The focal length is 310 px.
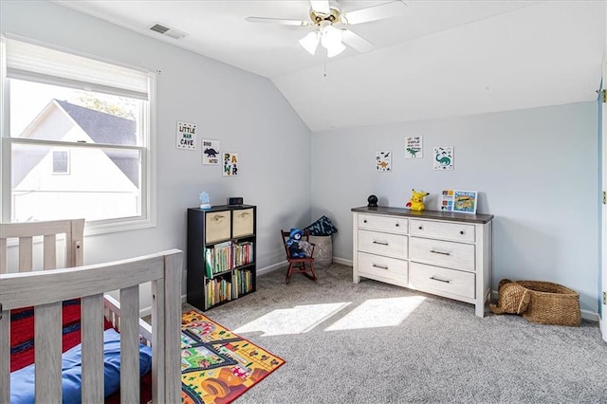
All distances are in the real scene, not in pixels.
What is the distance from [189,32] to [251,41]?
54 centimetres

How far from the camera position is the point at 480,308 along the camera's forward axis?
2744 mm

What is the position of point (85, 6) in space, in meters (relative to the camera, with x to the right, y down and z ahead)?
(-1.60, -1.44, 2.28)

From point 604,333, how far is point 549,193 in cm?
120

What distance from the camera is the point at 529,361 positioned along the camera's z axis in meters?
2.08

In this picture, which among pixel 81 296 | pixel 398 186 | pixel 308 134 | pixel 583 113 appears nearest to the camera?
pixel 81 296

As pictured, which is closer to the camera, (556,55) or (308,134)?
(556,55)

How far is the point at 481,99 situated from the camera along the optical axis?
310 centimetres

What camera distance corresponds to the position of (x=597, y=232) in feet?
8.83

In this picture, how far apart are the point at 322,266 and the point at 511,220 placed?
226cm

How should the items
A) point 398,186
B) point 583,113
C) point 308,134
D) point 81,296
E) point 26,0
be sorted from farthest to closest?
point 308,134 → point 398,186 → point 583,113 → point 26,0 → point 81,296

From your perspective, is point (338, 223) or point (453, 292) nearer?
point (453, 292)

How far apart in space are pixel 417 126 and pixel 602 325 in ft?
7.99

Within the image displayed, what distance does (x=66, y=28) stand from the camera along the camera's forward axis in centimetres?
229

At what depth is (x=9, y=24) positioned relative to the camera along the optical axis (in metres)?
2.05

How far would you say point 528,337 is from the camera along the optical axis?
2.40 metres

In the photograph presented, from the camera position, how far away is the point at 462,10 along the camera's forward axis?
89.2 inches

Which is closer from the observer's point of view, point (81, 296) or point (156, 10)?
point (81, 296)

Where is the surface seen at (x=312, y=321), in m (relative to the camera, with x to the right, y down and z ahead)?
(0.08, 1.03, 2.69)

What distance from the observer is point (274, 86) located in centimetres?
396

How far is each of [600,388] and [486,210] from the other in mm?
1754

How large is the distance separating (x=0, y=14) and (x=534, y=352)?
4.27 m

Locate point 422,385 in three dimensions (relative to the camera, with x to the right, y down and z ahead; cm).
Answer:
(72, 110, 186)
